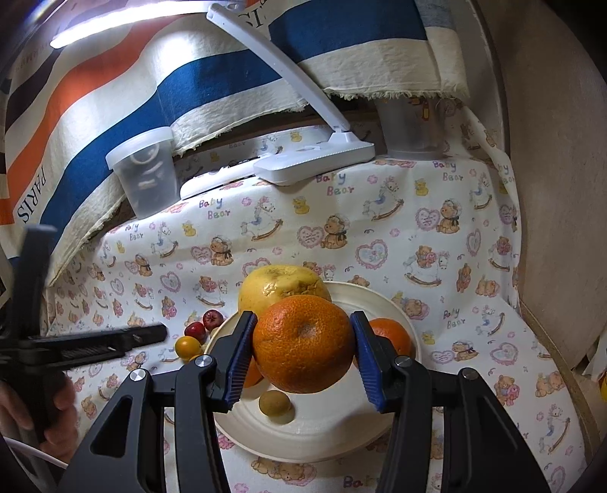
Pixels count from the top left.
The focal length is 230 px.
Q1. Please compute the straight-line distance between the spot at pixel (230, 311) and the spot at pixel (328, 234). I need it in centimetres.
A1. 15.5 centimetres

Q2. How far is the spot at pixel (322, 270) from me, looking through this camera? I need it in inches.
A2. 10.4 inches

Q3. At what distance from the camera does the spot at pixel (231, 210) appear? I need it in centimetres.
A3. 23.9 centimetres

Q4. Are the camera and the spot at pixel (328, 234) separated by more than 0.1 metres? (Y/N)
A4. Y

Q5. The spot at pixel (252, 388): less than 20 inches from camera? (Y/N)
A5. Y

